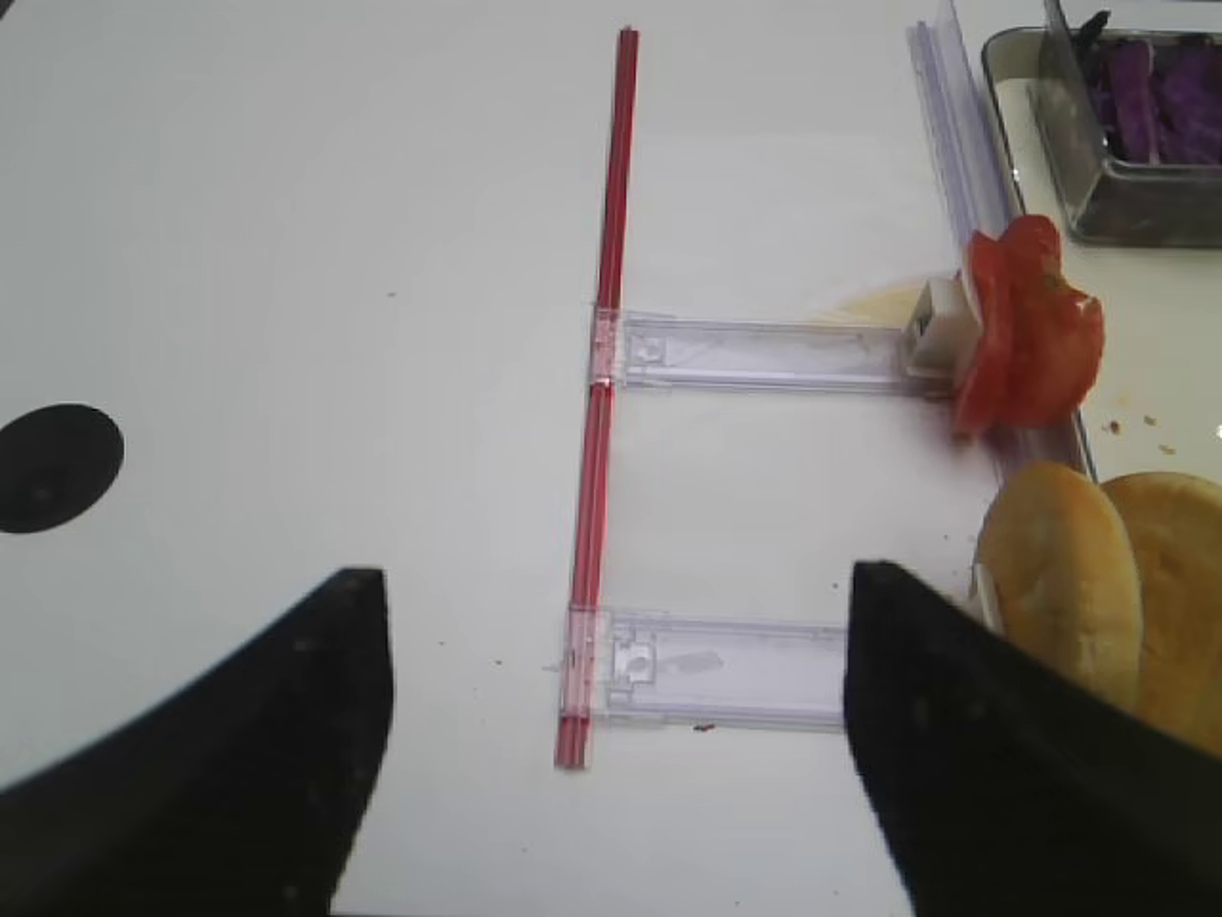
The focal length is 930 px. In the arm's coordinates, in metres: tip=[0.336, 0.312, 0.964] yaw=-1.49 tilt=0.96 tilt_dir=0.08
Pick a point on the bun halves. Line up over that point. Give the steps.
Bun halves: at (1108, 600)
Going straight down, the gripper lands at: (615, 870)
Error right in the picture ≈ 0.125 m
Error up in the picture ≈ 0.048 m
Picture right, in the arm's axes = (cos(yaw), sin(yaw)) = (cos(-1.49), sin(-1.49)) = (0.081, -0.997)
Picture up, in the arm's axes = (-sin(yaw), cos(yaw)) = (0.997, 0.081)
Move = error right · picture right + error up · picture up = 0.125 · (0.081, -0.997) + 0.048 · (0.997, 0.081) = (0.058, -0.121) m
Target = tip + move = (0.336, 0.312) + (0.058, -0.121) = (0.394, 0.191) m
Distance to move = √(0.058² + (-0.121)²) = 0.134 m
Already lined up (within 0.02 m)? 0.134 ≥ 0.02, so no
